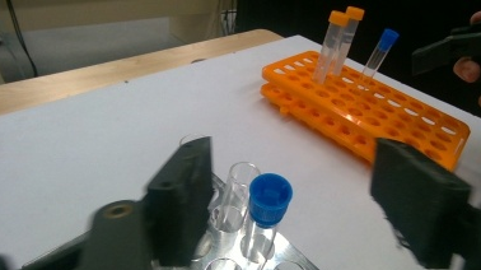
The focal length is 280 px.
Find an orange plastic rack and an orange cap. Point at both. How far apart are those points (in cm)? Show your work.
Orange plastic rack: pixel (356, 113), depth: about 32.1 cm
Orange cap: pixel (339, 18), depth: about 30.5 cm
Difference in the image plane: about 10.7 cm
Depth difference = 32.1 - 30.5 = 1.6 cm
Distance = sqrt(difference in the image plane^2 + depth difference^2) = sqrt(10.7^2 + 1.6^2) = 10.8 cm
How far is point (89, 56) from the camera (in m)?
1.65
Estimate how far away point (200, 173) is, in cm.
8.5
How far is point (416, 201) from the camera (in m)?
0.08
